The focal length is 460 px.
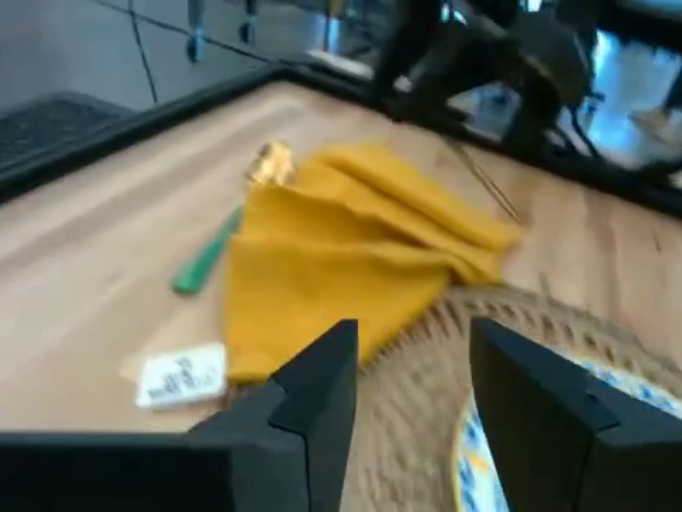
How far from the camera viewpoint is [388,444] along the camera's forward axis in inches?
10.46

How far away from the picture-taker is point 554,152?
0.60 meters

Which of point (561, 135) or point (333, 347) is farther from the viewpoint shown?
point (561, 135)

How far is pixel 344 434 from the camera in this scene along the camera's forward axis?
0.282ft

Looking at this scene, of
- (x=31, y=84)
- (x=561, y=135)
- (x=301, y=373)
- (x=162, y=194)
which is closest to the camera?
(x=301, y=373)

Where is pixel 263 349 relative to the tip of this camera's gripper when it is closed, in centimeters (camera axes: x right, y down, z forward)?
(-6.7, 4.0, 19.3)

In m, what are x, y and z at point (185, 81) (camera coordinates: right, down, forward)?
(-0.817, -0.919, 2.490)

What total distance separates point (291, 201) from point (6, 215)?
22.0 cm

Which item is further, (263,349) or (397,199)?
(397,199)

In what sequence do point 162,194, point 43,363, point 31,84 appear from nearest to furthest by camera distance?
point 43,363
point 162,194
point 31,84

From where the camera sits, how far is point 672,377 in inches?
13.31

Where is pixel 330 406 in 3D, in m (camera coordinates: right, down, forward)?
(-0.002, 0.023, 0.071)

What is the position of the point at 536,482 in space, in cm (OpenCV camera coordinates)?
(3.1, 3.6, 7.0)

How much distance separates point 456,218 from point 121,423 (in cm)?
31.9

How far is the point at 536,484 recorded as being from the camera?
0.230 feet

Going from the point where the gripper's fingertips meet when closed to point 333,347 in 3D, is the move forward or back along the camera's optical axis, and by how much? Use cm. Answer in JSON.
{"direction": "back", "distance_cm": 2.1}

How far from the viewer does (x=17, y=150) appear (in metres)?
0.70

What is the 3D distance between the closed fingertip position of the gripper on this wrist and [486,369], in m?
0.02

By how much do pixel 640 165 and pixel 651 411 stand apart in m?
0.64

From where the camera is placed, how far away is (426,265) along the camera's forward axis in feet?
1.18

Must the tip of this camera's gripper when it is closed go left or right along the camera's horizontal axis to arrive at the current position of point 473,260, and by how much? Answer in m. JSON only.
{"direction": "right", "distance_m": 0.097}

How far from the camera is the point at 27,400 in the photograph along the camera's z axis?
0.26 m

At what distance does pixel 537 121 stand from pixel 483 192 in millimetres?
154

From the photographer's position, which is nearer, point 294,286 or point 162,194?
point 294,286

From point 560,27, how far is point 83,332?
0.33 m

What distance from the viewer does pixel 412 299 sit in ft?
1.12

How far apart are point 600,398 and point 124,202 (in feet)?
1.36
